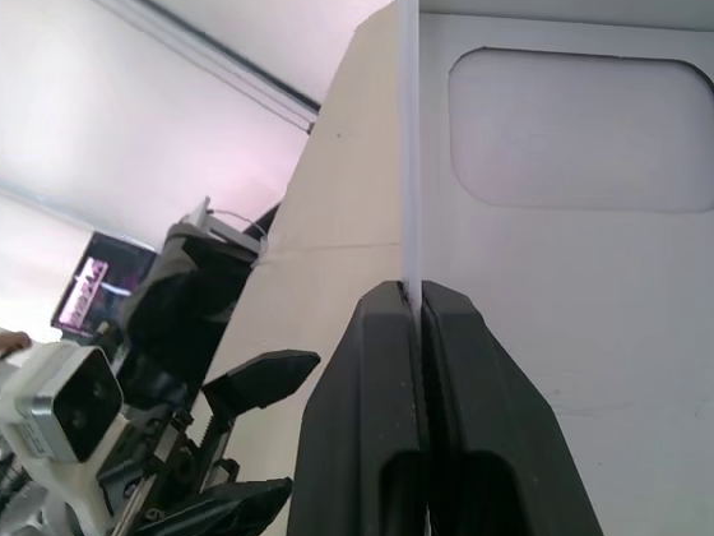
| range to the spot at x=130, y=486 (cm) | 23 |
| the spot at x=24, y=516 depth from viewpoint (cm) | 25 |
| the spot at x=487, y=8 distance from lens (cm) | 15 |
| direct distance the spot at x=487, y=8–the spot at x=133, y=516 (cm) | 24 |
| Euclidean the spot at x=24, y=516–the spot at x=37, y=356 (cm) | 9 |
